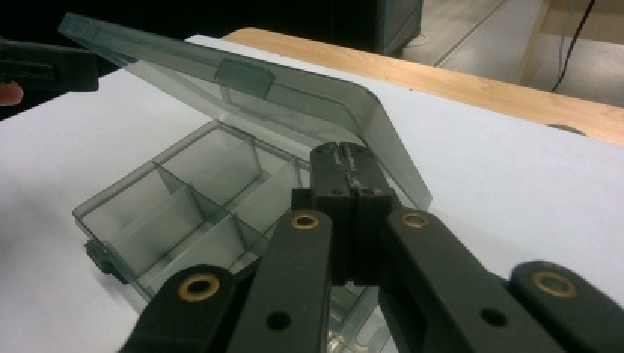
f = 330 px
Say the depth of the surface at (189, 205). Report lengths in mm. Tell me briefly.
Maybe 241 millimeters.
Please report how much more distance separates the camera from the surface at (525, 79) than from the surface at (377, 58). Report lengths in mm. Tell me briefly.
Just about 999 millimeters.
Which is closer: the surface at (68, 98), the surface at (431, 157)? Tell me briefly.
The surface at (431, 157), by the look of it.
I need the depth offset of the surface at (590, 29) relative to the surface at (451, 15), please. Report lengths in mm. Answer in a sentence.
I'd say -1245 millimeters.
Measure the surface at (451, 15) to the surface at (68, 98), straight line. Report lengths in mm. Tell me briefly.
~2565 millimeters
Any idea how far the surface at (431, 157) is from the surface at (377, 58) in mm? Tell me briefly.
Close to 248 millimeters.
